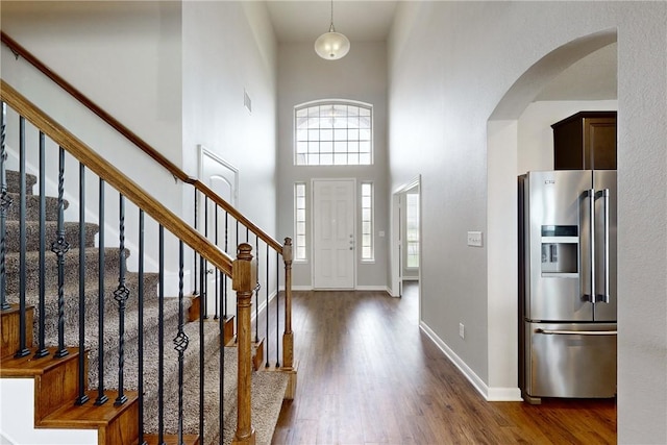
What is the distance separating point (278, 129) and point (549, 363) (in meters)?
6.06

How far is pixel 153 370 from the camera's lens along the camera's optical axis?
1798 mm

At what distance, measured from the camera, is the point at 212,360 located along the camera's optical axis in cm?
239

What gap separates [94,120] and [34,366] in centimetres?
206

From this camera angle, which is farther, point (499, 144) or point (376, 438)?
point (499, 144)

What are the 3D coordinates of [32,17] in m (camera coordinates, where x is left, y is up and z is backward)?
(2.38, 1.63, -2.84)

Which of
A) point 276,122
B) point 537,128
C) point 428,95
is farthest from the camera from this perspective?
point 276,122

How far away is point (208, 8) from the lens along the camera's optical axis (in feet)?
11.0

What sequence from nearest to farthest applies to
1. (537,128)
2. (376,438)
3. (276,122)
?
1. (376,438)
2. (537,128)
3. (276,122)

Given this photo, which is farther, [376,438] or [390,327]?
[390,327]

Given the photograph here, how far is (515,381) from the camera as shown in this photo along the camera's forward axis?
2.63 meters

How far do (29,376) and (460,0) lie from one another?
3.90 m

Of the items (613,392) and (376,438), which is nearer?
(376,438)

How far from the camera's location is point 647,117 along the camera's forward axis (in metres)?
1.33

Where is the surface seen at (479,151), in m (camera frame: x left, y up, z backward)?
(-1.14, 0.55, -2.80)

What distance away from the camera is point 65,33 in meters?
2.83

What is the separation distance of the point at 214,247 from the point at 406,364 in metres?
2.49

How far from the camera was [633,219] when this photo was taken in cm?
139

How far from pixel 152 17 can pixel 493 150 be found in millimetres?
2844

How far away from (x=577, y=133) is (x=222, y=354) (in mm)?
3275

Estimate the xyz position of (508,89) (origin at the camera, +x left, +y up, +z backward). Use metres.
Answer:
(-1.15, 0.88, -2.37)

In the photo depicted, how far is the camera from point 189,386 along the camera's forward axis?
202 cm

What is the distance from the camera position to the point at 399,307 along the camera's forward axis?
5.65m
